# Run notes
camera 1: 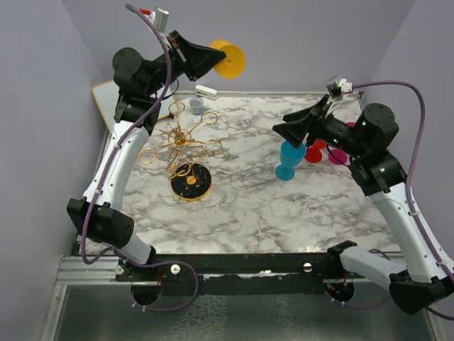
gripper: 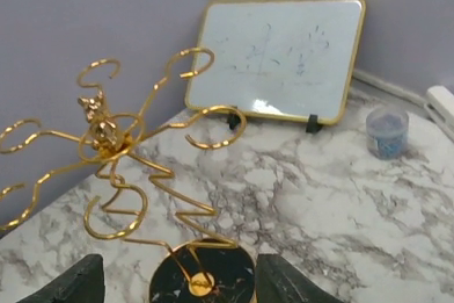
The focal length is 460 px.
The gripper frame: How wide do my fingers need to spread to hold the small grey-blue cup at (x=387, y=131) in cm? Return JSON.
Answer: {"estimate_cm": 5.7}
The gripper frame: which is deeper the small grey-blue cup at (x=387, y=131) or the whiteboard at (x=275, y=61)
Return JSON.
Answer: {"estimate": "whiteboard"}
